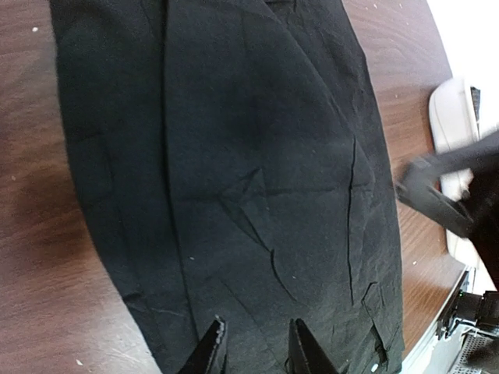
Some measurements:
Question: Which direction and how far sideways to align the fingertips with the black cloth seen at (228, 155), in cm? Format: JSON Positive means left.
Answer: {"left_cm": 1.8}

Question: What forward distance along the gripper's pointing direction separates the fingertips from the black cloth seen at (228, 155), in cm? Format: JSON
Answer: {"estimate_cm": 7.8}

